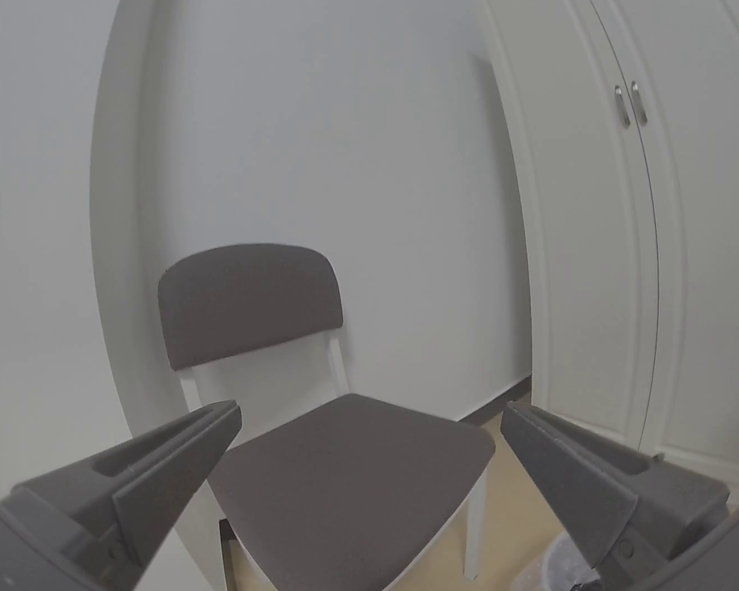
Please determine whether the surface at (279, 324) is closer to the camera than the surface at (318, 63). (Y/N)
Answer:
Y
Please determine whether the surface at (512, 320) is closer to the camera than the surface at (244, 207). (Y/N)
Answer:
N
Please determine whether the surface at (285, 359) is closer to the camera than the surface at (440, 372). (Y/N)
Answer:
Y
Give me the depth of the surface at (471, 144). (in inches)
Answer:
39.2 inches
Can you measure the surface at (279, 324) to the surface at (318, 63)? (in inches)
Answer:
29.7 inches
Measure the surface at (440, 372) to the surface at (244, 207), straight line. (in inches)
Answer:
32.0 inches
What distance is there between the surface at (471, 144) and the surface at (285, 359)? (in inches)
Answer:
39.7 inches
